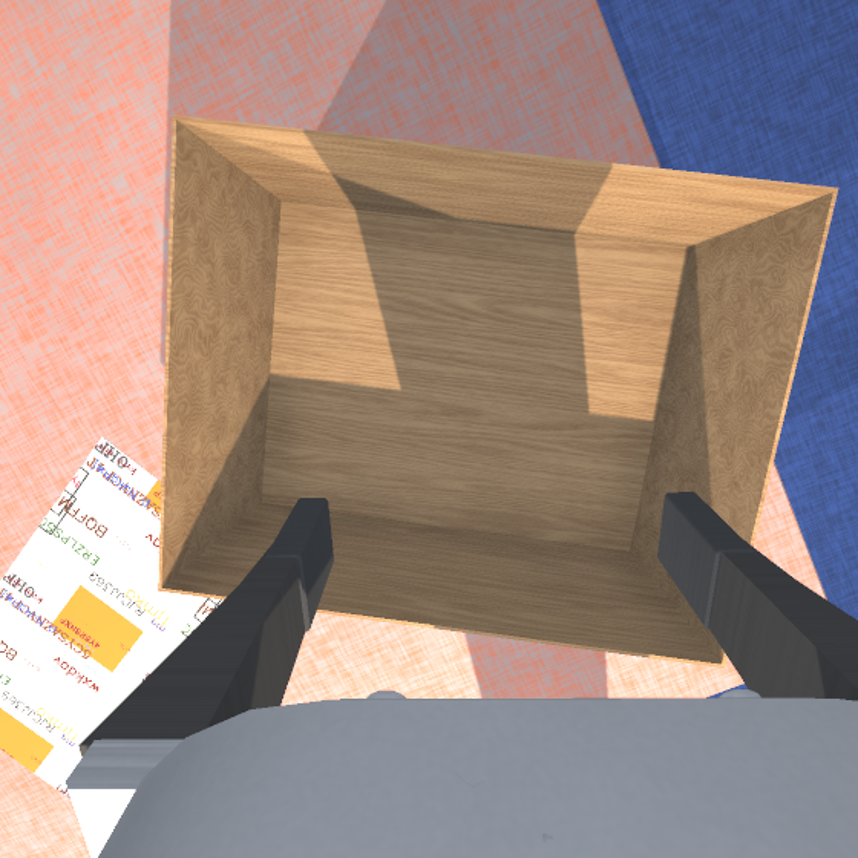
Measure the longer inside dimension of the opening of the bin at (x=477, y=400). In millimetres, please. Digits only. 288
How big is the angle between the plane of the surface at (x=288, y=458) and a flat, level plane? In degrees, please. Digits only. 0
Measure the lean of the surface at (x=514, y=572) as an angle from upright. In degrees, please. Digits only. 0
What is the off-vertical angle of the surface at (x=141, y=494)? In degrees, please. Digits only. 90
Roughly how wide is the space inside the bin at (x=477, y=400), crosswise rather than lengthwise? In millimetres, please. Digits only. 225
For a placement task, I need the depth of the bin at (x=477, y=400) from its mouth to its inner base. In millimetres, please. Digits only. 145
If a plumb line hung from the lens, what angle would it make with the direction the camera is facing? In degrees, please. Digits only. 10
